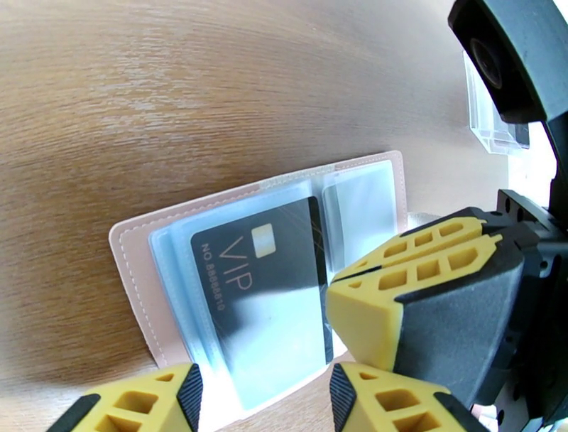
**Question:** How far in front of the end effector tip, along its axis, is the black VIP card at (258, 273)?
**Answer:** 1.4 inches

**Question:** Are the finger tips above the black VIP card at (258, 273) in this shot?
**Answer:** no

